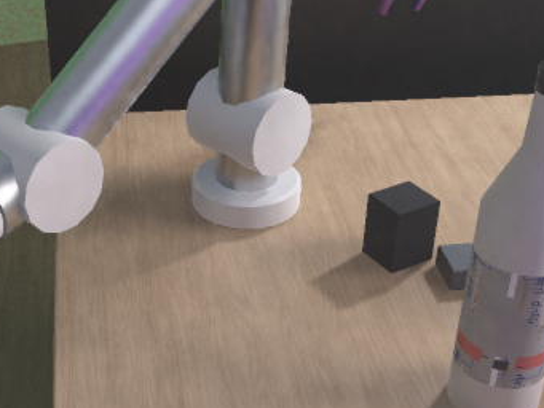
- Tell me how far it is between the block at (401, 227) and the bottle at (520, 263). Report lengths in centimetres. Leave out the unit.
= 24.6
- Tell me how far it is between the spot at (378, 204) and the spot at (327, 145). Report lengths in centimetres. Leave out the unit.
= 25.6
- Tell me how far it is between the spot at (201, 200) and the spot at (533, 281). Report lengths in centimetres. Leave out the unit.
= 42.4
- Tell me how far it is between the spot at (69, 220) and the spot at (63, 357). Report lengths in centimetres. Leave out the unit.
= 12.6
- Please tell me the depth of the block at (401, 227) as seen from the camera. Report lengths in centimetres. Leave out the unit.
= 104.3
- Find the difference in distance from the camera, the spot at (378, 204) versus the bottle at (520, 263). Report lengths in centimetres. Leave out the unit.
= 25.1
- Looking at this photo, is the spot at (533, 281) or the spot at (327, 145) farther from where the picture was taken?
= spot at (327, 145)
